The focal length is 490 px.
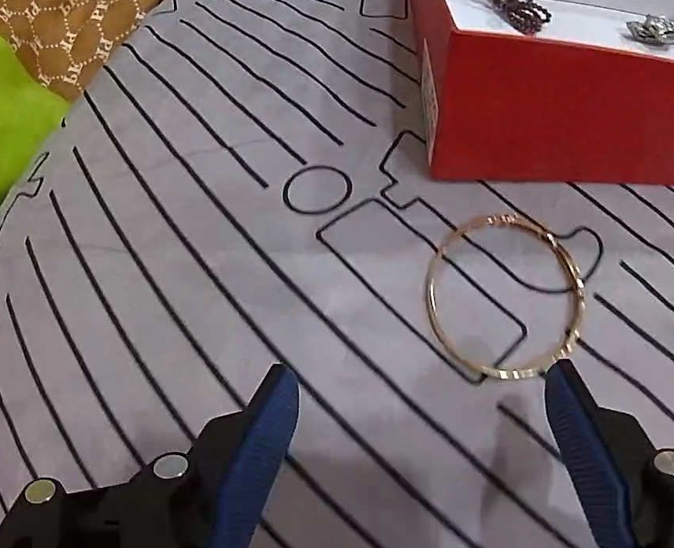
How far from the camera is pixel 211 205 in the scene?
179 mm

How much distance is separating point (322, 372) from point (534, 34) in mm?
227

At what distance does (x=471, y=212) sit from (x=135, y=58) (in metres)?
0.20

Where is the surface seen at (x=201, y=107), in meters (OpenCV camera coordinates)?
(-0.065, -0.075, 0.210)

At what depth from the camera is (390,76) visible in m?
0.22

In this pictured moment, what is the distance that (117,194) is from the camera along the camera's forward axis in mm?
185

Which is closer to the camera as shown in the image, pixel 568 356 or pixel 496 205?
pixel 568 356

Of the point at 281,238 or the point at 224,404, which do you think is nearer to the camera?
the point at 224,404

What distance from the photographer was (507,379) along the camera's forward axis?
14.0cm

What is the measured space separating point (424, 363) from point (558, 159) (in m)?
0.09

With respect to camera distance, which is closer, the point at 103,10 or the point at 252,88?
the point at 252,88

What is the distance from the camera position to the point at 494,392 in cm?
13.8

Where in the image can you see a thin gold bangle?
[505,298]

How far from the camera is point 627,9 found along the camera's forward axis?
260 mm

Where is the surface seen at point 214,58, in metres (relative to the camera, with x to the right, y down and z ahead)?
(-0.068, -0.111, 0.232)

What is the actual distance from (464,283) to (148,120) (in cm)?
16.0

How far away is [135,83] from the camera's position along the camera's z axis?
8.84 inches

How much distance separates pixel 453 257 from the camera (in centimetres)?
16.4

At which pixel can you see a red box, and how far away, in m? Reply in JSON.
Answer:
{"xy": [616, 124], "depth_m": 0.148}
